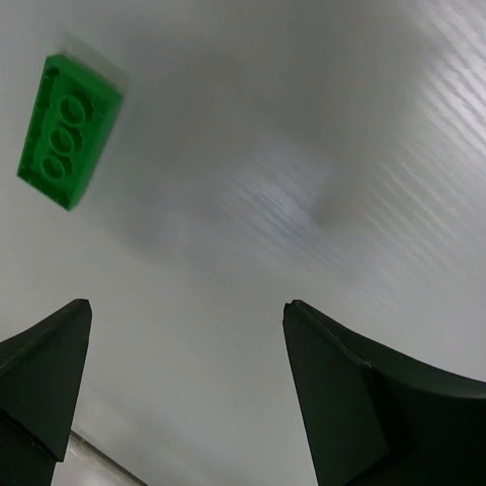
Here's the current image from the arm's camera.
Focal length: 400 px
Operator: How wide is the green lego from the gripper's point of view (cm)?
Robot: about 3.3 cm
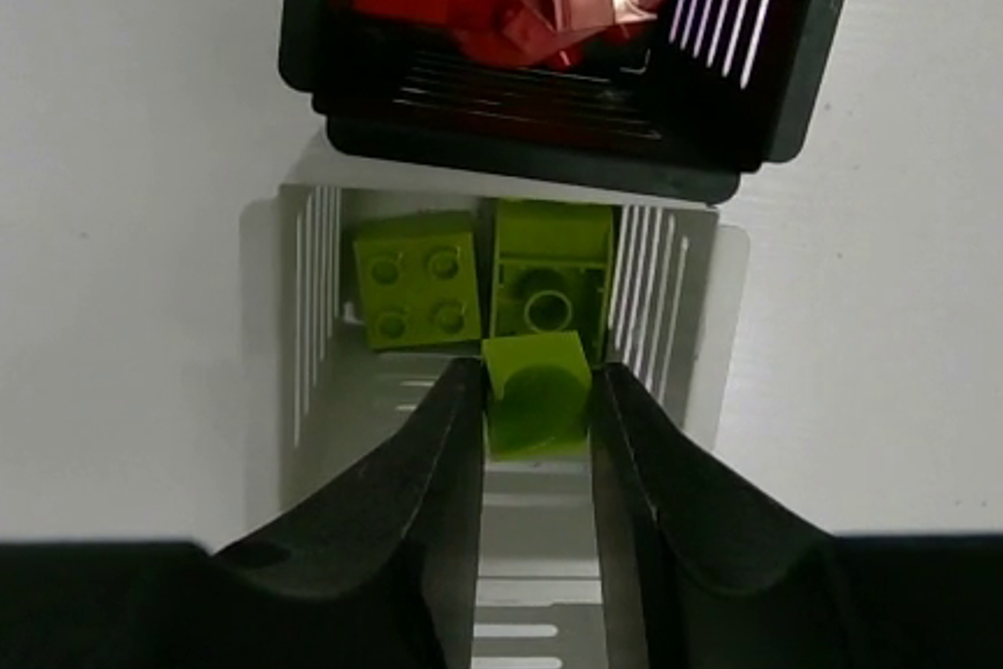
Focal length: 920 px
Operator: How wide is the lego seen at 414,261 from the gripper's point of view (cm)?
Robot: about 3.1 cm
